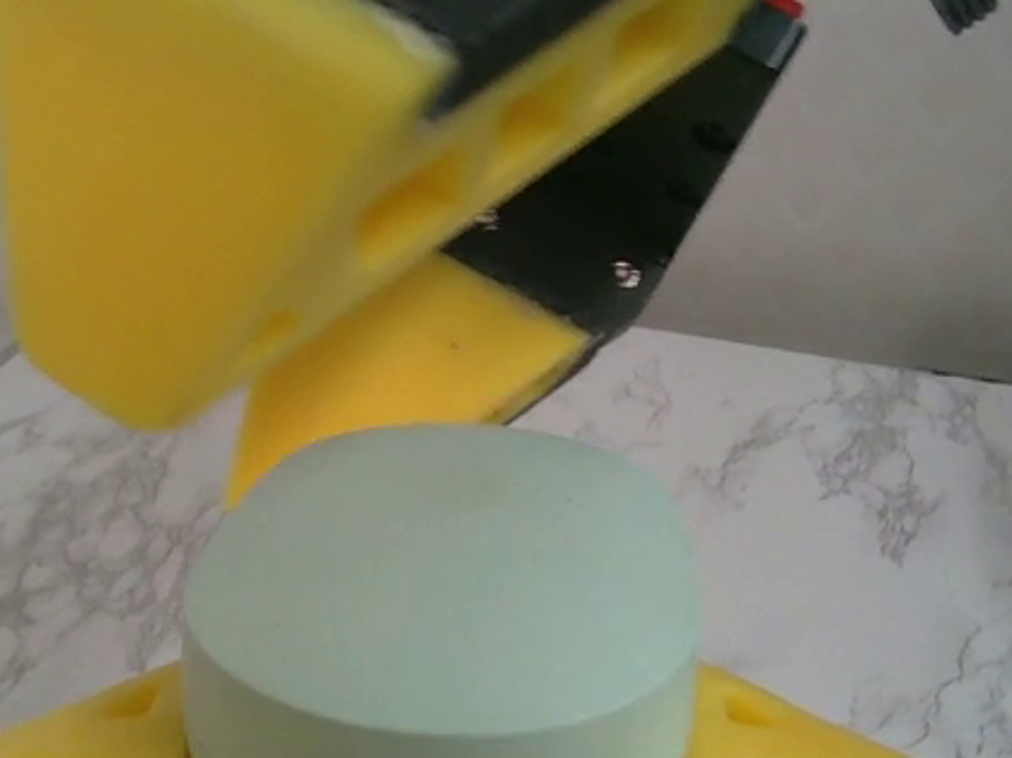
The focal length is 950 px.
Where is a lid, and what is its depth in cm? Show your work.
Position in the image: (443, 616)
Endpoints: (189, 633), (694, 633)
Apparent size = 694 - 189 = 505 px
True size: about 3.5 cm
Distance = focal length * true size / apparent size = 950 * 3.5 / 505 = 6.6 cm
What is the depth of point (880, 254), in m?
0.64
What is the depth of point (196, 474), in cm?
57.6
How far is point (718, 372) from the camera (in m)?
0.62
